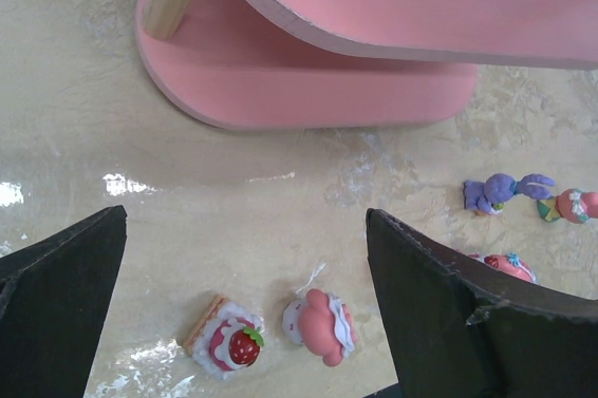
By how much should the gripper move forward to bring its tips level with the purple-blue bunny at (486, 197)?
(A) 18 centimeters
(B) 108 centimeters
(C) 33 centimeters
(D) 60 centimeters
(A)
How much left-right adjustment before the fingers are lined up with the strawberry cake toy at (225, 342)? A rough figure will do.
2 centimeters to the left
Give me the side offset to the purple-blue bunny at (486, 197), measured from the fingertips.
(A) 26 centimeters to the left
(B) 26 centimeters to the right
(B)
From where this photo was taken, how far away is the strawberry cake toy at (225, 342)?
(A) 15 centimeters
(B) 54 centimeters
(C) 8 centimeters
(D) 28 centimeters
(D)
